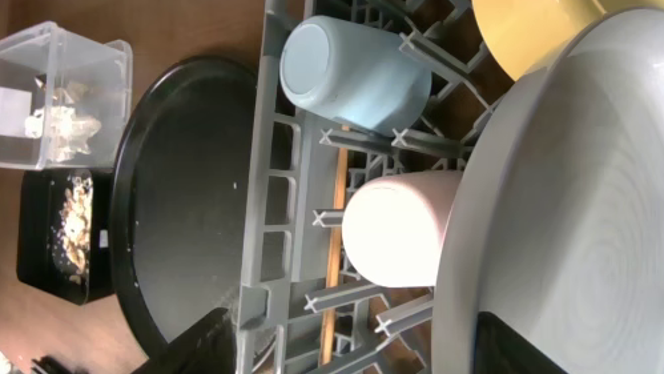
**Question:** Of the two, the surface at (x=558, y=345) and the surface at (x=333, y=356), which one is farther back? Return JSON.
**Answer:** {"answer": "surface at (x=333, y=356)"}

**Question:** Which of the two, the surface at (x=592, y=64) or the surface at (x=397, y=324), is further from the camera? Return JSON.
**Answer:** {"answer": "surface at (x=397, y=324)"}

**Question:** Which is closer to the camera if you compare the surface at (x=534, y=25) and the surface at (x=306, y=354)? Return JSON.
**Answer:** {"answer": "surface at (x=534, y=25)"}

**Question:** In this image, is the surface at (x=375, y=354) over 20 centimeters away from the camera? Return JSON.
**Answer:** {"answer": true}

